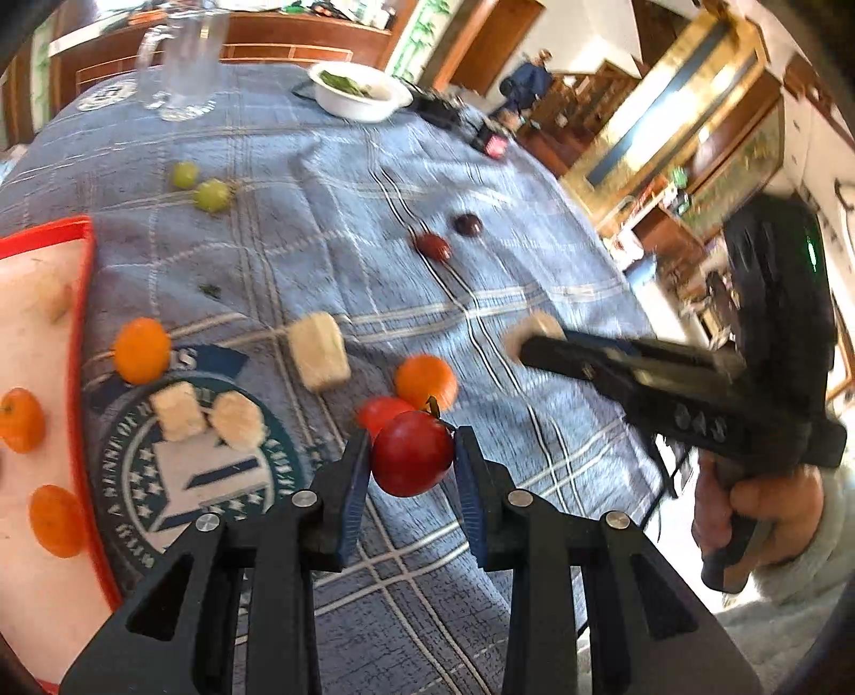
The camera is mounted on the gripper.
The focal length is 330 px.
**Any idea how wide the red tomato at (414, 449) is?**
Close to 3.2 centimeters.

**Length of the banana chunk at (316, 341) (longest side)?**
About 4.1 centimeters, I think.

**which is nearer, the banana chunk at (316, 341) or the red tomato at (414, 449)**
Closer: the red tomato

